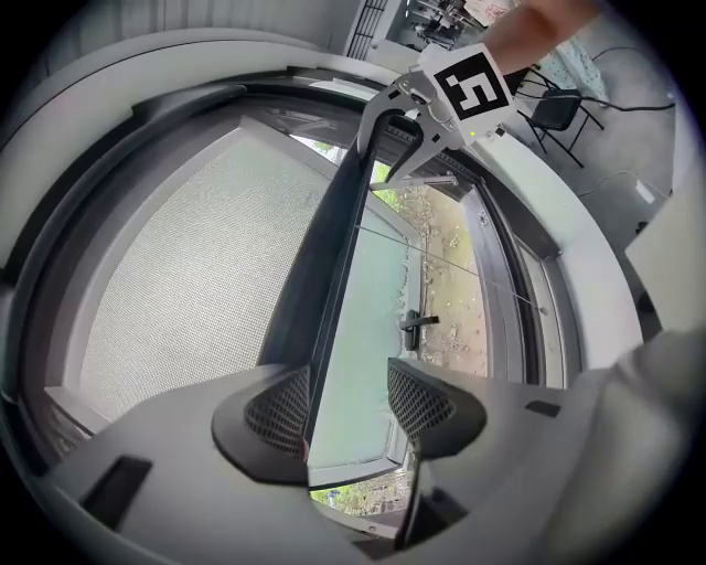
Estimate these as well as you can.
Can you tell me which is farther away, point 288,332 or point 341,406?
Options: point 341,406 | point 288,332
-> point 341,406
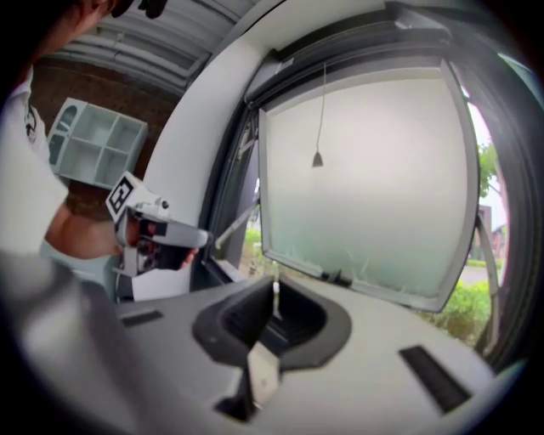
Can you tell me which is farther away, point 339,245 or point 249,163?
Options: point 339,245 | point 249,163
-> point 249,163
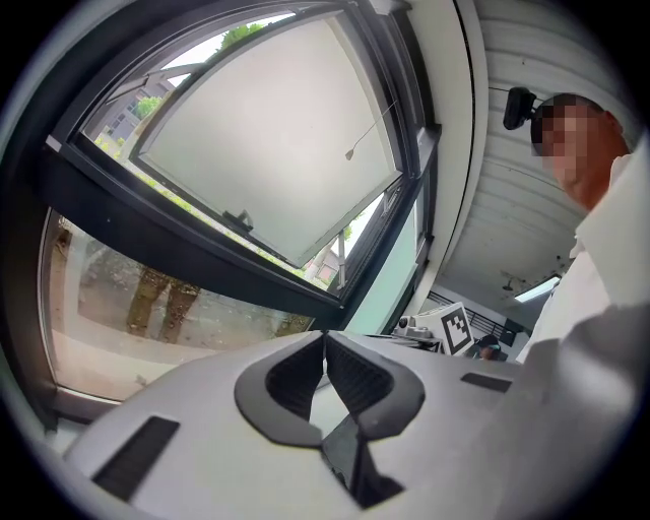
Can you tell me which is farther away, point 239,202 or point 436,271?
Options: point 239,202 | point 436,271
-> point 436,271
